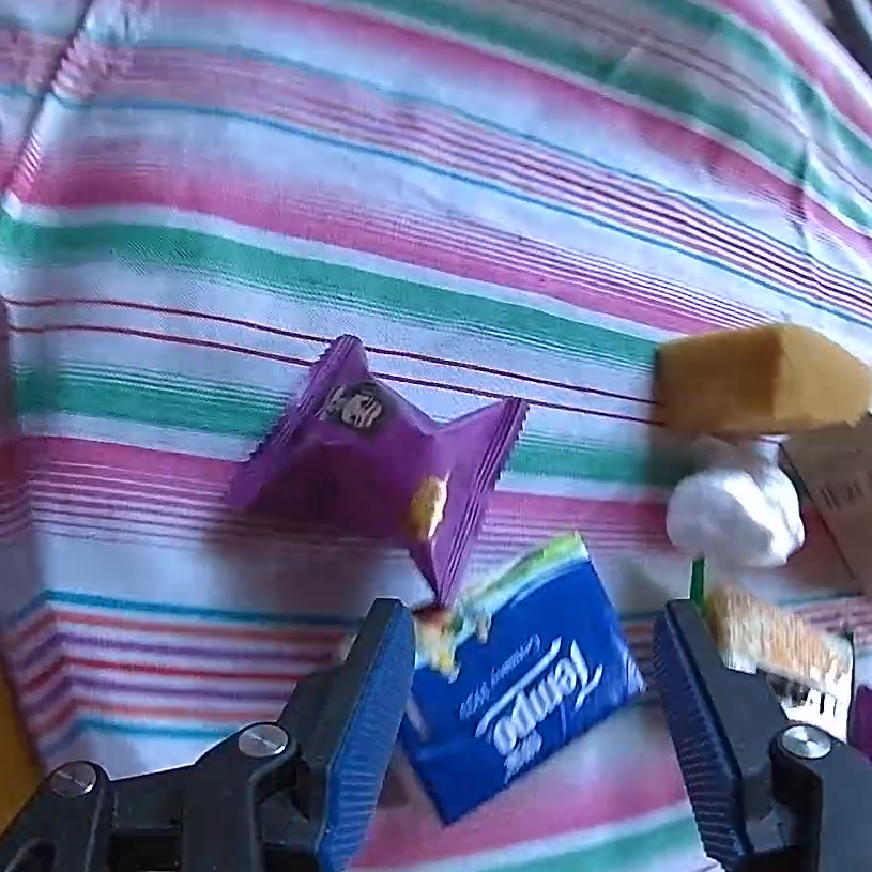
Scanning the photo from left to right, which object comes up first: the yellow sponge at [769, 381] or the blue tissue pack at [525, 661]?
The blue tissue pack

Starting at the yellow sponge at [769, 381] in the picture, which horizontal direction leads away from the blue tissue pack at [525, 661], left or right?
Right

